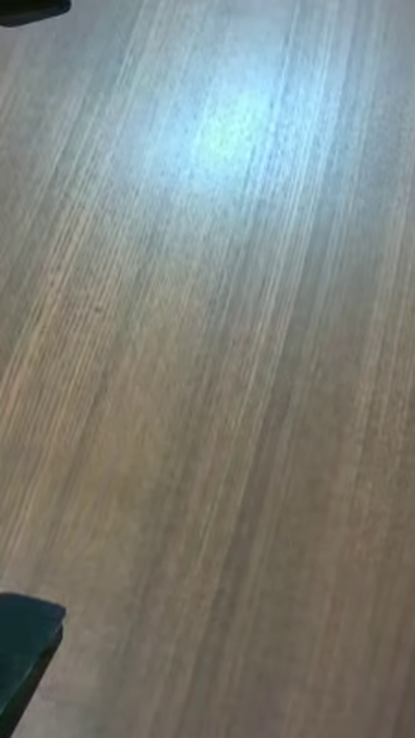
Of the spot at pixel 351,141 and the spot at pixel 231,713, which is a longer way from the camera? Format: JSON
{"result": "spot at pixel 351,141"}
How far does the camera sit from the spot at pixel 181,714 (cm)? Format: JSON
{"result_cm": 33.7}
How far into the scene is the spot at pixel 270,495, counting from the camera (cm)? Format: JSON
{"result_cm": 36.3}
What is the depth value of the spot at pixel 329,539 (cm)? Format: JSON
{"result_cm": 36.5}
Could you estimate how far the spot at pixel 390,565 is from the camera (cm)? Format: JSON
{"result_cm": 36.9}
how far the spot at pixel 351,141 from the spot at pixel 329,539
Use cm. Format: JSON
{"result_cm": 27.0}
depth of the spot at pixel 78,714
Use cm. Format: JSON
{"result_cm": 32.9}
